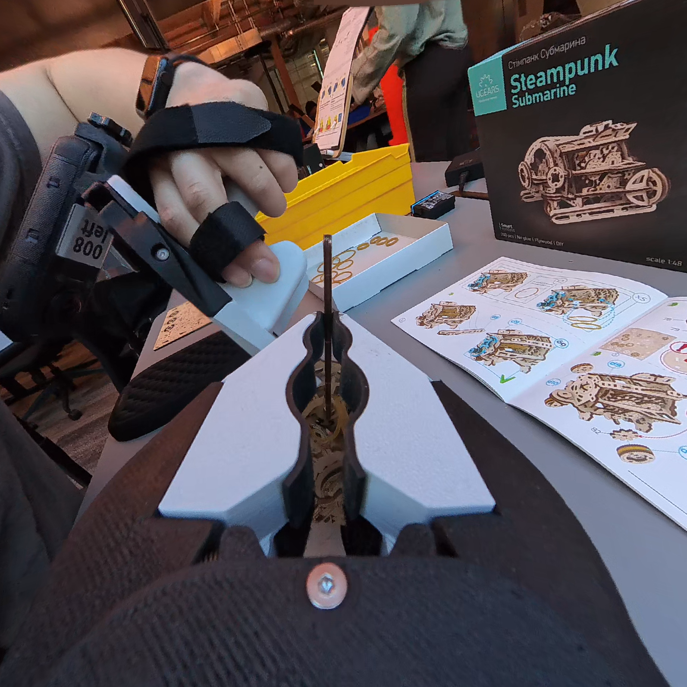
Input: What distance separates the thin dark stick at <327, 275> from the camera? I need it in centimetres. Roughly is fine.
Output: about 13cm
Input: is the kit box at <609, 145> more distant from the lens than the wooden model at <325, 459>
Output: yes
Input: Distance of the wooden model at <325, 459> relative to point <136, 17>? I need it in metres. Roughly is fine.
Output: about 2.92m
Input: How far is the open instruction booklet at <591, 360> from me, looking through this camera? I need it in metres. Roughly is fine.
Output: about 0.23m
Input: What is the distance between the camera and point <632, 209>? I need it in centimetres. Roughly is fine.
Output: about 27cm
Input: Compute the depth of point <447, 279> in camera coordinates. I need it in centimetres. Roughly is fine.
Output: about 38cm
